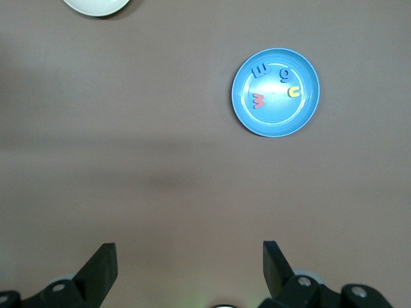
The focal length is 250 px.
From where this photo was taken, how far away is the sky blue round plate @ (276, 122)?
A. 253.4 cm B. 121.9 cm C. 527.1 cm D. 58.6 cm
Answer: D. 58.6 cm
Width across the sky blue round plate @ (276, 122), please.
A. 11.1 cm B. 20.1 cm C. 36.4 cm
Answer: B. 20.1 cm
